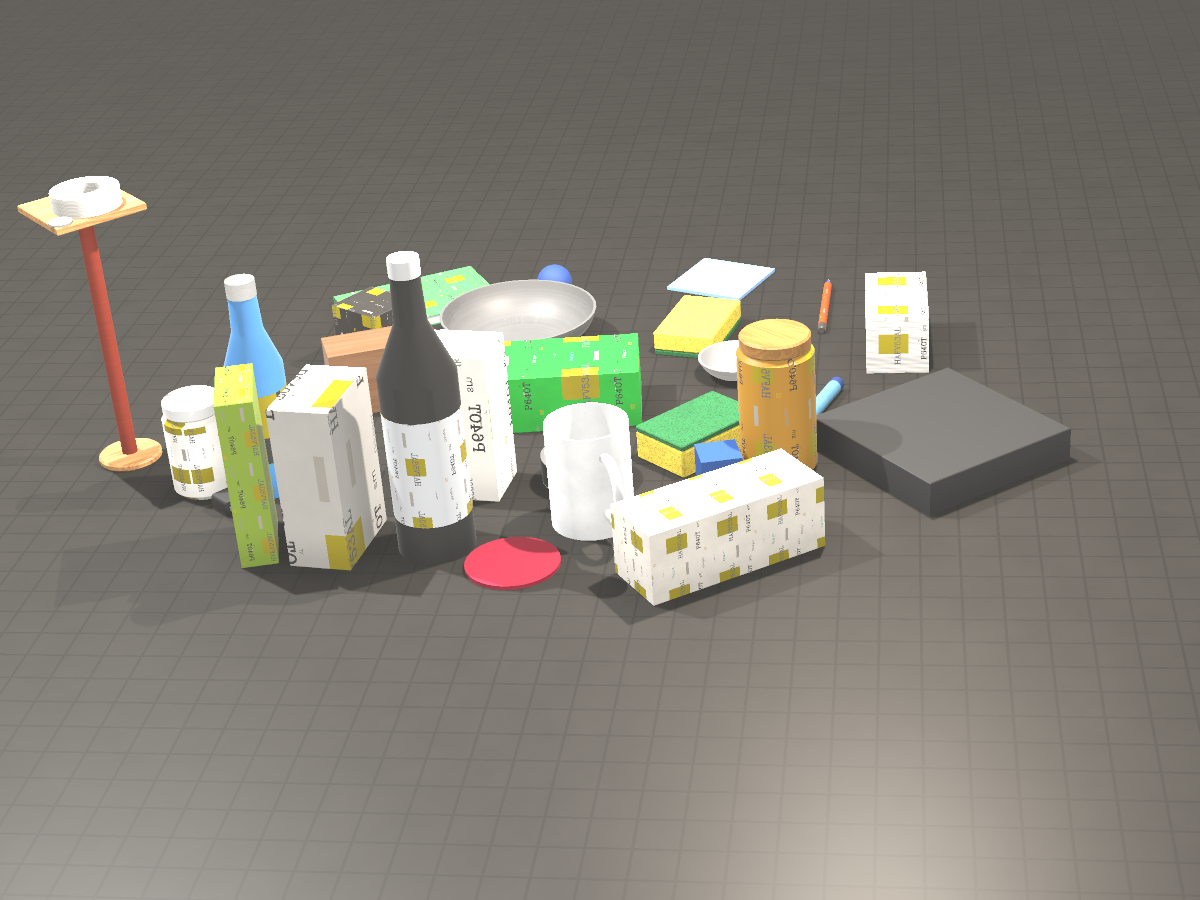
### Is the pen near column 824, row 307 at less than 500 centimeters from the camera?
[A] Yes
[B] No
[A] Yes

### Depth of the marker near column 828, row 394 from the viewer?
[A] 222 centimeters
[B] 465 centimeters
[A] 222 centimeters

### What's the depth of the mug near column 587, row 467 in this frame?
[A] 426 centimeters
[B] 197 centimeters
[C] 1998 centimeters
[D] 923 centimeters
[B] 197 centimeters

### Need depth of pixel column 254, row 555 from the camera.
[A] 309 centimeters
[B] 200 centimeters
[B] 200 centimeters

### How far apart are the marker near column 828, row 394 and the jar near column 193, row 442 in real space, point to point?
[A] 44 centimeters
[B] 101 centimeters
[C] 67 centimeters
[C] 67 centimeters

### What's the depth of the jar near column 193, row 442 in this frame?
[A] 210 centimeters
[B] 303 centimeters
[A] 210 centimeters

